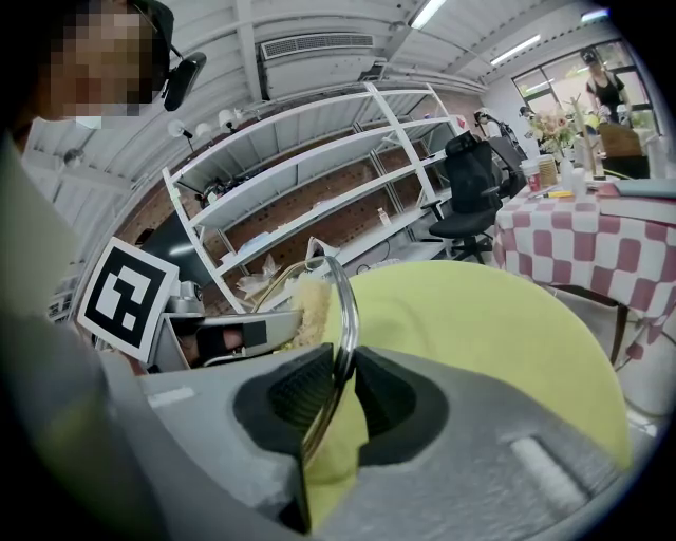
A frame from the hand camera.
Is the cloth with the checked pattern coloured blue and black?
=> No, it's pink and white.
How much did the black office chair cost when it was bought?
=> The photo can't show what the chair cost.
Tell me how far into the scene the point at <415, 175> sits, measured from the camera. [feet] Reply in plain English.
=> The range from the camera to the point at <415, 175> is 6.8 feet.
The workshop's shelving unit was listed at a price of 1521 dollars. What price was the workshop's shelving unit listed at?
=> 1521 dollars
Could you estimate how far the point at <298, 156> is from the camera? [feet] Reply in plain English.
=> The point at <298, 156> appears at a camera distance of 3.5 feet.
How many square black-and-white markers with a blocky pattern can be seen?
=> There is one marker of that kind.
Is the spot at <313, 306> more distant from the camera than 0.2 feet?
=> yes
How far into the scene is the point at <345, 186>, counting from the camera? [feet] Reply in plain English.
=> Along the camera's viewing axis, the point at <345, 186> is 6.0 feet out.
